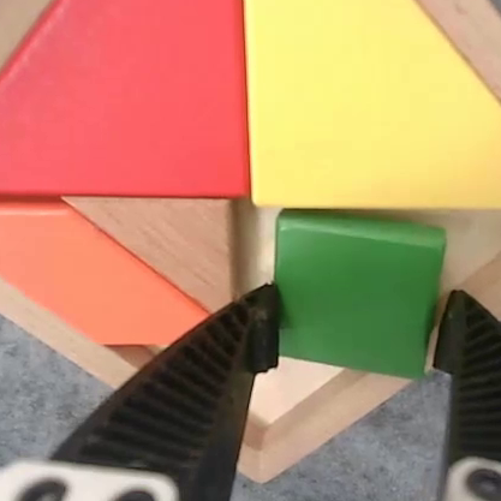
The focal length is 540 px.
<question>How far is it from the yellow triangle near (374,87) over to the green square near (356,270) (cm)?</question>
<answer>The distance is about 3.9 centimeters.</answer>
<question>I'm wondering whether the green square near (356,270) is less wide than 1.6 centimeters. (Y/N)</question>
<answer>N</answer>
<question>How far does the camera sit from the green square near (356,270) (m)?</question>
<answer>0.118 meters or so.</answer>
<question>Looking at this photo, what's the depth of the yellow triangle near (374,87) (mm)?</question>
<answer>Somewhere near 108 millimeters.</answer>
